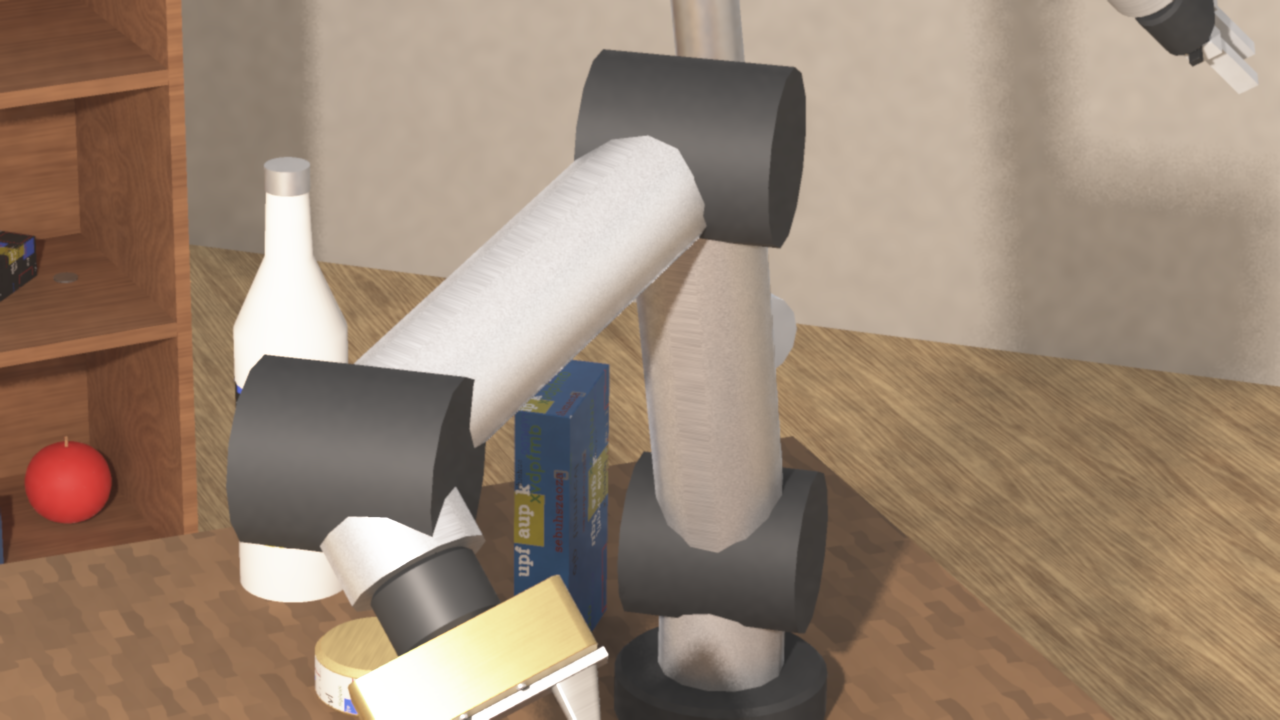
Prompt: What's the distance to the box at (564, 486) from the camera position (m)? Tell me briefly.
Response: It's roughly 2.45m from the lens.

Prompt: Can you tell how far pixel (477, 472) is from the camera (m)? Tell me briefly.
Response: Somewhere near 2.06m.

Prompt: Where along the depth axis is pixel (736, 699), counting from the camera (m)? Tell me briefly.
Response: Pixel (736, 699) sits about 2.39m away.

Prompt: How far do you reckon the box at (564, 486) is from pixel (1131, 326) (m)? Tell me briefly.
Response: Looks like 2.41m.

Prompt: Is pixel (753, 692) in front of pixel (445, 506), as seen from the camera? Yes or no?
Response: no

Prompt: Distance from pixel (736, 699) to pixel (445, 506) (m)? Tell me briefly.
Response: Estimated: 0.44m.

Prompt: From this vantage point, how far off is pixel (770, 696) (m)? Tell me briefly.
Response: Approximately 2.39m.

Prompt: I'm trying to figure out how much farther back pixel (1131, 326) is than pixel (772, 705). Any idea (m)? Tell me briefly.
Response: Looks like 2.38m.

